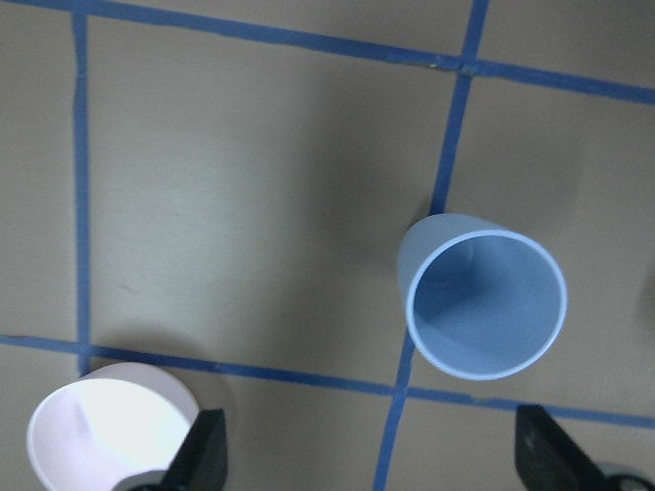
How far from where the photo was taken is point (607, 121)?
0.31 meters

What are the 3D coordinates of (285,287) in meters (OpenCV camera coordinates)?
(-0.032, 0.029, 0.341)

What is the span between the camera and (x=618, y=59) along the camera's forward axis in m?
0.30

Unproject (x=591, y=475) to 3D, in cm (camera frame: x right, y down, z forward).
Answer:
(6.0, 5.3, 10.9)

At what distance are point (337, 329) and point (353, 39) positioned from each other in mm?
198

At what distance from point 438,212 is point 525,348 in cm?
11.2

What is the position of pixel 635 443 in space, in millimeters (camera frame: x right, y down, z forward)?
(241, 155, 372)

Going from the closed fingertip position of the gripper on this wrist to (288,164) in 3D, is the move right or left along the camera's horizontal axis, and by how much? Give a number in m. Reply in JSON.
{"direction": "left", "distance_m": 0.041}

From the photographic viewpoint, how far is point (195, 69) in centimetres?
30.2

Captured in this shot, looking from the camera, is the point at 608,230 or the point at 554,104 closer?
the point at 554,104

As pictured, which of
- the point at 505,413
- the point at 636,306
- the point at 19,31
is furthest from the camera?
the point at 505,413

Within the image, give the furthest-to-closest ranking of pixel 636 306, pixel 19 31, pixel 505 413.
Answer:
pixel 505 413, pixel 636 306, pixel 19 31

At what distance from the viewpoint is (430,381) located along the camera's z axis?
36.0 centimetres

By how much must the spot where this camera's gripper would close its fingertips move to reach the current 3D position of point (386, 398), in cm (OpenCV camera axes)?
(3.1, 5.8, 20.3)

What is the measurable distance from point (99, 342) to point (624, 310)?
38.6cm

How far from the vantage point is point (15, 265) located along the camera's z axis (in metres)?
0.34

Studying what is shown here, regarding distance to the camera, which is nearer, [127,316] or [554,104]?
[554,104]

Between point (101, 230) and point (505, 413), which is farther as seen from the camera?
point (505, 413)

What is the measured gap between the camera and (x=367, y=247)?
332mm

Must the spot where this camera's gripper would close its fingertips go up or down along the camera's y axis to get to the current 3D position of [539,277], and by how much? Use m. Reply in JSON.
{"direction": "up", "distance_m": 0.041}

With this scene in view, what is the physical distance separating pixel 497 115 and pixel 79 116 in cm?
27.3

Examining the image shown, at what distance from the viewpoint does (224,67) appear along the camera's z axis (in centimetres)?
30.2

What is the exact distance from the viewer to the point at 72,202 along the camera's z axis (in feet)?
1.07

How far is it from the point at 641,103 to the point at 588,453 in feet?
0.87

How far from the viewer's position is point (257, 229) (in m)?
0.33

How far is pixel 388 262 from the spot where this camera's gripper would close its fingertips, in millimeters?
183

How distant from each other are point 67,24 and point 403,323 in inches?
11.74
